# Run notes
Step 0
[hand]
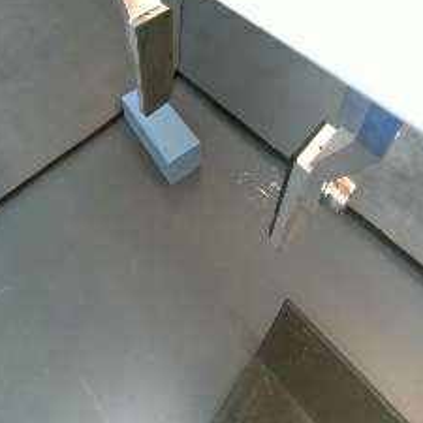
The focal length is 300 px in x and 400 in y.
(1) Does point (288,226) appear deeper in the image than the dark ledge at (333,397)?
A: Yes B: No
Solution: B
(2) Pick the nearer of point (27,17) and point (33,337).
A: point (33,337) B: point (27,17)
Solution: A
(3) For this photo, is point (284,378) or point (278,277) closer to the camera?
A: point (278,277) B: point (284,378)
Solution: B
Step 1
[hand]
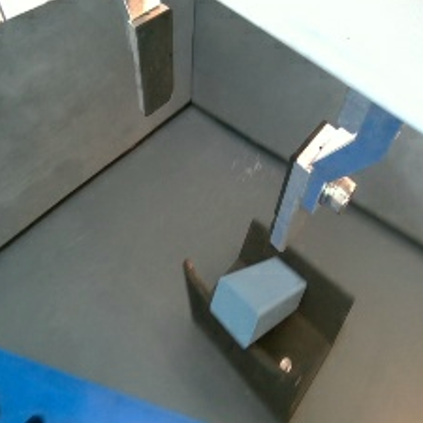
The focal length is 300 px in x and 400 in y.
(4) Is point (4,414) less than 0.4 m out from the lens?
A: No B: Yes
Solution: B
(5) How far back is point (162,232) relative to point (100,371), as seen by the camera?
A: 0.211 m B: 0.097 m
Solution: B
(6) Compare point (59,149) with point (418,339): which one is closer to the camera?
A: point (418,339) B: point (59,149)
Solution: A
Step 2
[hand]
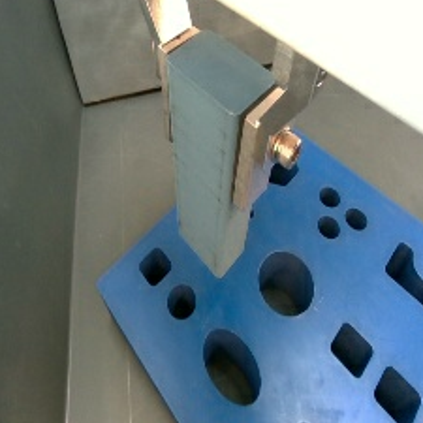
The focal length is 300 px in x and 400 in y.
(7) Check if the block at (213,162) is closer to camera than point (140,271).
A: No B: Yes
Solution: B
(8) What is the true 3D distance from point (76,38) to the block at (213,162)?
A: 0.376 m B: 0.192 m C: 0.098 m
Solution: A
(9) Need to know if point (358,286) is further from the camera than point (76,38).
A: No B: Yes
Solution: A
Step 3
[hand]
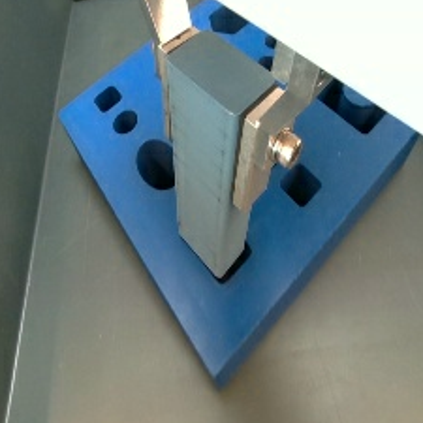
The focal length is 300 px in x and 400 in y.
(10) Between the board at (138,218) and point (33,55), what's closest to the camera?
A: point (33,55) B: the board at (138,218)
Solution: B
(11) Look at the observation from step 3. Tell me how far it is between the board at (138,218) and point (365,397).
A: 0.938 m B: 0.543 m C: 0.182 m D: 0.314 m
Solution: C
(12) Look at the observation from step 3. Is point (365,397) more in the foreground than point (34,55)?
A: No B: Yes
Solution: B
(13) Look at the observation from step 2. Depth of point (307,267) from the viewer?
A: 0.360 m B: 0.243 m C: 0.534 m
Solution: B
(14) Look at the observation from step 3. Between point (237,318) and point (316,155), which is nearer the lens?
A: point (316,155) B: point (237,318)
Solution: B
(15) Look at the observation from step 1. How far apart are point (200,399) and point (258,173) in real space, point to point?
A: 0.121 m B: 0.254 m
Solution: B
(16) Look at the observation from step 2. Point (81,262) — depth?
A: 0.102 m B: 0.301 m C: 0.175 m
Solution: B
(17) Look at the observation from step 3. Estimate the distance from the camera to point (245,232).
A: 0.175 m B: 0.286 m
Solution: A
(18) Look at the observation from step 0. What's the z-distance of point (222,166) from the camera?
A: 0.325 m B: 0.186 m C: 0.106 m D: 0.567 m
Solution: A
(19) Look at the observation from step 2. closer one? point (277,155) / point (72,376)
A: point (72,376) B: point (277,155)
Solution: B
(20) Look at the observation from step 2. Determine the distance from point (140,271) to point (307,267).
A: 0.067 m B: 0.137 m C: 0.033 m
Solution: B
